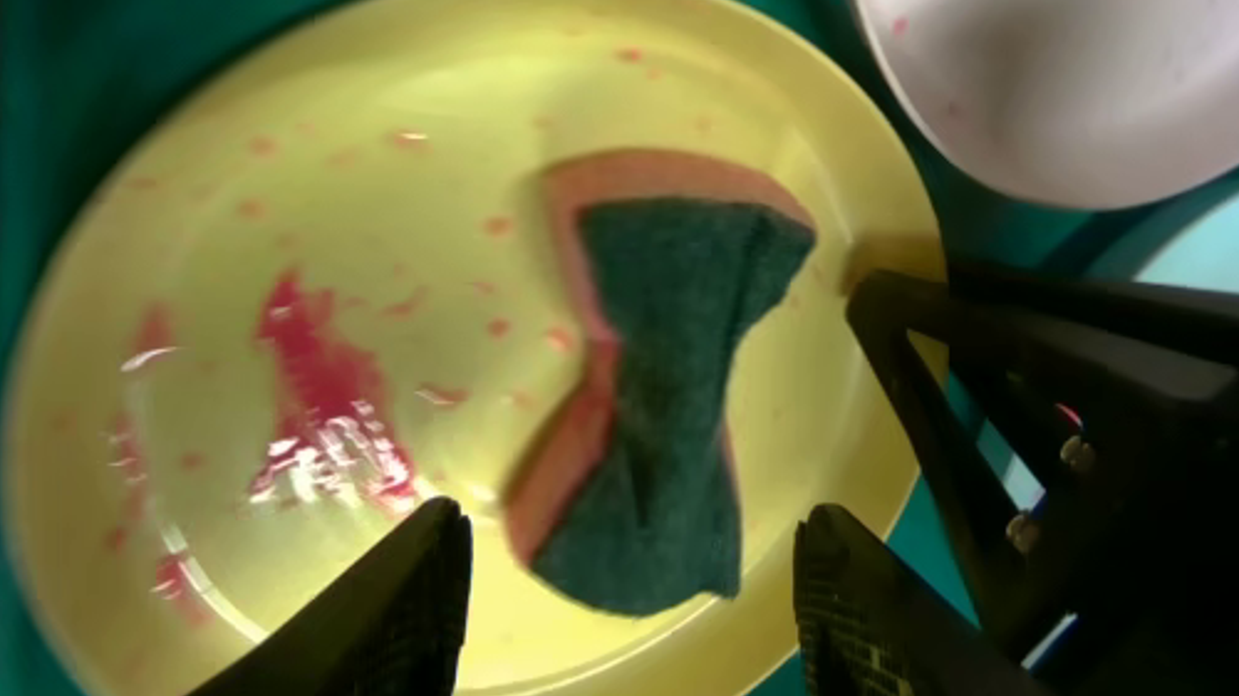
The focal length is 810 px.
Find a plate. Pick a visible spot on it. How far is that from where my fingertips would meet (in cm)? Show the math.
Where the fingertips would meet: pixel (628, 539), depth ≈ 9.5 cm
Plate: pixel (320, 211), depth ≈ 14.8 cm
Ahead = object depth − fingertip depth = 14.8 − 9.5 = 5.3 cm
Right of the fingertips ≈ -5.7 cm
Down from the fingertips ≈ -4.2 cm
Distance = √(ahead² + right² + down²) = √(5.3² + (-5.7)² + (-4.2)²) = 8.8 cm
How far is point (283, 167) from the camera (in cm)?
14.2
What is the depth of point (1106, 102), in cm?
20.1
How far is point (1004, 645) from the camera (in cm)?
15.1
